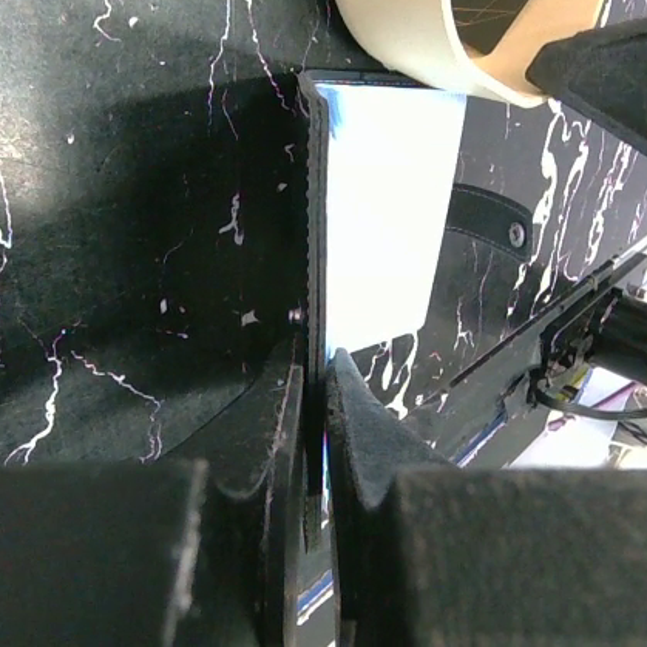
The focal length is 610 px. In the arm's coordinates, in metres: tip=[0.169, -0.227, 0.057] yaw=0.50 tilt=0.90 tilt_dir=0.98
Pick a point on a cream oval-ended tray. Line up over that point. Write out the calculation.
Cream oval-ended tray: pixel (490, 2)
Spot straight below the gripper: (202, 296)
Error right in the image ~ 0.115 m
Error up in the image ~ 0.074 m
Image right, in the arm's axes = (cos(yaw), sin(yaw)) = (cos(0.50), sin(0.50)) = (0.878, 0.479)
Image up, in the arm's axes = (-sin(yaw), cos(yaw)) = (-0.479, 0.878)
Move = error right * image right + error up * image up = 0.115 * (0.878, 0.479) + 0.074 * (-0.479, 0.878) = (0.066, 0.120) m
Goal = tip + move = (0.169, -0.227) + (0.066, 0.120) = (0.235, -0.107) m
Length of the move = sqrt(0.066**2 + 0.120**2) = 0.137 m
Lined up before moving (within 0.02 m)? 0.137 >= 0.02, so no
